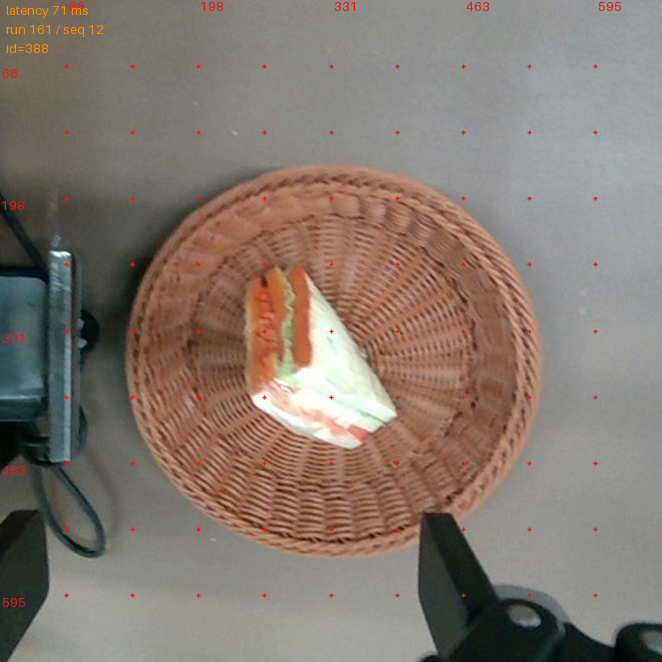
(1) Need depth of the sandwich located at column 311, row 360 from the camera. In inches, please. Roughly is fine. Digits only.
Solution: 15
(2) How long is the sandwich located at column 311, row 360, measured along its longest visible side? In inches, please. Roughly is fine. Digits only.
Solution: 6
